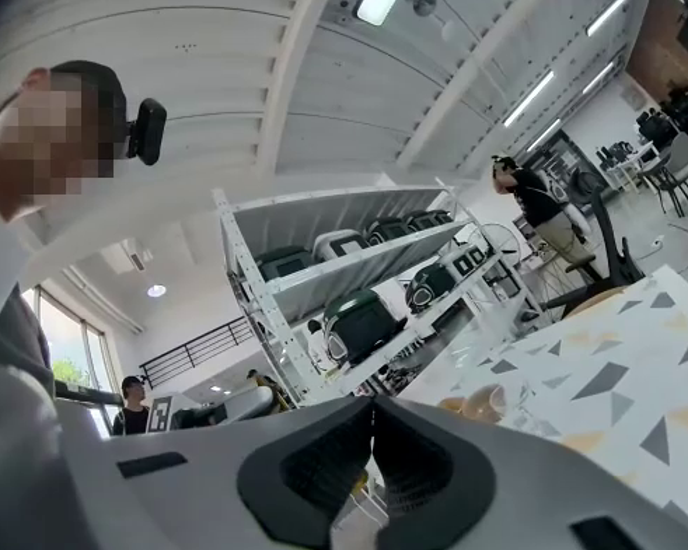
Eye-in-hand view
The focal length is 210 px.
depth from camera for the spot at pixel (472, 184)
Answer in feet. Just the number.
14.7
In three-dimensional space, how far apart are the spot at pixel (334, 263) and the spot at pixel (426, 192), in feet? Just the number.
4.5
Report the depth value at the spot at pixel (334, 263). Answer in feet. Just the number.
3.0
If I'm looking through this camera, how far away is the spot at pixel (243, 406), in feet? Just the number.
0.7
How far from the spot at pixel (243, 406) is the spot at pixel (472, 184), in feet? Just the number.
19.4
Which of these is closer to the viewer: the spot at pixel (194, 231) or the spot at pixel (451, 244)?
spot at pixel (451, 244)
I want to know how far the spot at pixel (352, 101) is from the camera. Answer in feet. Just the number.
5.8
